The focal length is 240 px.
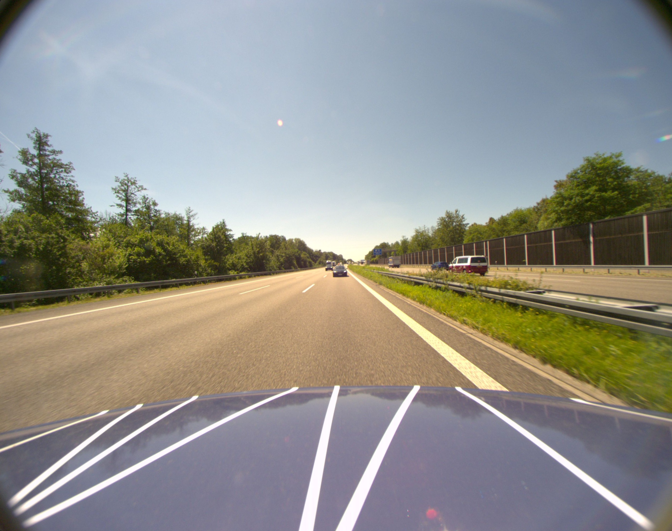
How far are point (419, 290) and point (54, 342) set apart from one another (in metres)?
12.4

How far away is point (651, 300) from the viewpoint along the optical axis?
8.15 meters

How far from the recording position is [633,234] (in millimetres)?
19622

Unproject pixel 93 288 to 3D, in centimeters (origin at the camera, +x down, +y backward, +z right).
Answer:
(128, -1491, -1539)

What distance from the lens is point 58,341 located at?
19.0ft

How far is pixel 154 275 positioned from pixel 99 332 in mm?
16402

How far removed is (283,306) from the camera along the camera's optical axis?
985 cm

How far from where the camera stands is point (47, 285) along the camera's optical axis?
13121 mm

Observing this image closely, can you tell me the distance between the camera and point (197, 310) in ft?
31.0

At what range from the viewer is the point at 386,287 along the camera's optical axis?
1504cm

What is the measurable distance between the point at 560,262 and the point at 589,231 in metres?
4.50

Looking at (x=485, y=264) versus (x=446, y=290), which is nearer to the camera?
(x=446, y=290)

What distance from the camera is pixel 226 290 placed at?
1747cm

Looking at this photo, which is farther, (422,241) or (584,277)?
(422,241)

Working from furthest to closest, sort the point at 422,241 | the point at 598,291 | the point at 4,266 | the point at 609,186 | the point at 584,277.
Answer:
the point at 422,241 → the point at 609,186 → the point at 584,277 → the point at 4,266 → the point at 598,291

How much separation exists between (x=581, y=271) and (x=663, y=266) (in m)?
6.16

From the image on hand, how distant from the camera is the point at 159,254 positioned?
2171cm

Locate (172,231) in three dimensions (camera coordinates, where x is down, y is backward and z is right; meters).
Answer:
(-9.08, -57.99, -40.41)

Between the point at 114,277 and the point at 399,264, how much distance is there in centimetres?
6442

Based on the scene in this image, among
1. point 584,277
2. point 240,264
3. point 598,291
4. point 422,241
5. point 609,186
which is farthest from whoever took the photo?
point 422,241

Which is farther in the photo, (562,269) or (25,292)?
(562,269)

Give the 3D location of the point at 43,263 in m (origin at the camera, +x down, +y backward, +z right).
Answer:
(-0.25, -13.34, -16.59)

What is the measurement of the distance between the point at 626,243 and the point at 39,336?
35.6 metres
